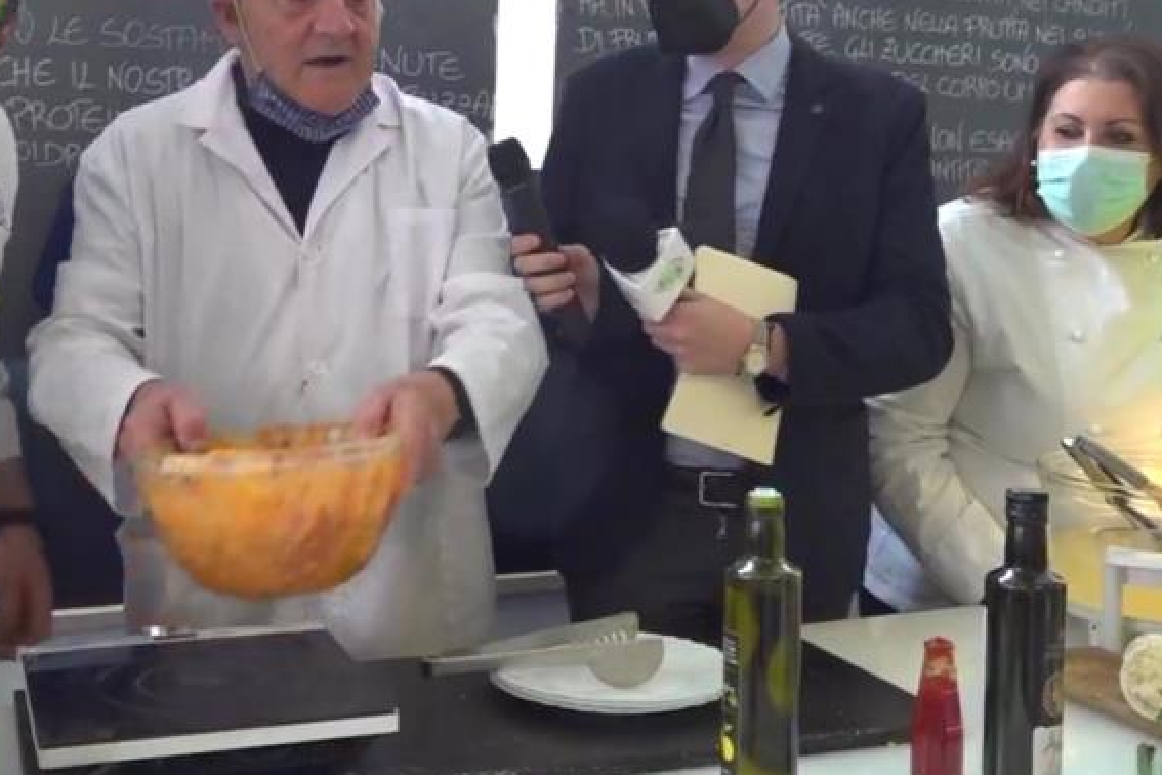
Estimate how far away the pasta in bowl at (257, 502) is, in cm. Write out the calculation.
Edges: (139, 499), (408, 470)
True size ≈ 23.7 cm
Apparent size = √((408 - 139)² + (499 - 470)²) = 271 px
Focal length ≈ 1520 px
Depth = focal length × true size / apparent size = 1520 × 23.7 / 271 = 132.9 cm
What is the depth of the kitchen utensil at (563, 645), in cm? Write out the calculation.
Edges: (425, 662), (663, 662)
True size ≈ 22.2 cm
Apparent size = 663 - 425 = 238 px
Depth = focal length × true size / apparent size = 1520 × 22.2 / 238 = 141.8 cm
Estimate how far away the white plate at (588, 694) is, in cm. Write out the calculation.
Edges: (495, 685), (723, 653)
True size ≈ 20.7 cm
Apparent size = √((723 - 495)² + (685 - 653)²) = 230 px
Depth = focal length × true size / apparent size = 1520 × 20.7 / 230 = 136.8 cm
